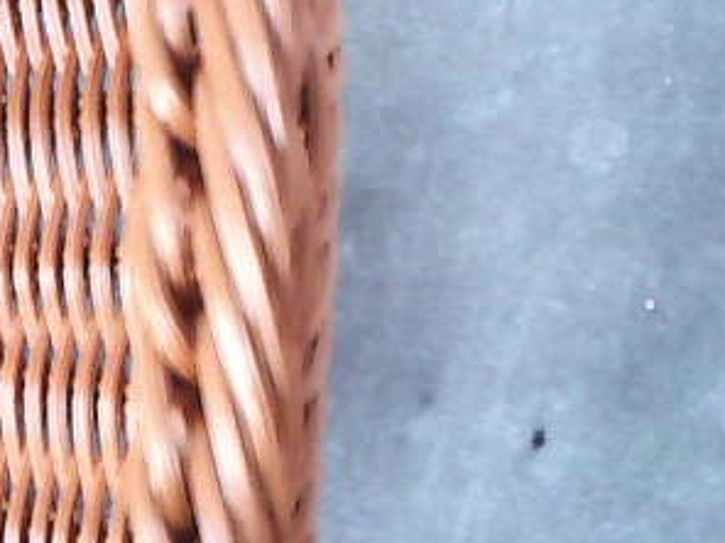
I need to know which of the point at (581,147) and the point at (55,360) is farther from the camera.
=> The point at (581,147) is further away.
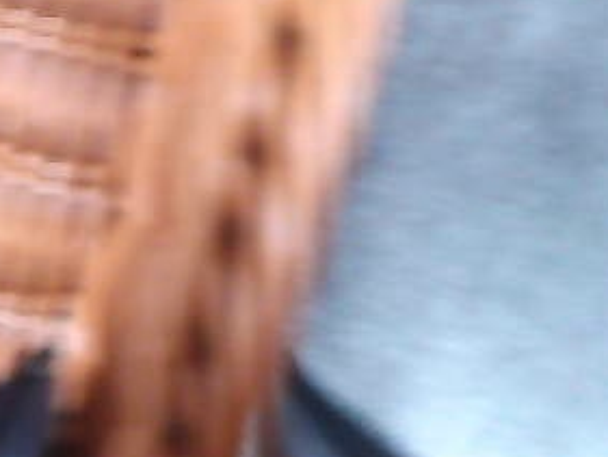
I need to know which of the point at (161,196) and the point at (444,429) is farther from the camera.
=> The point at (444,429) is further away.
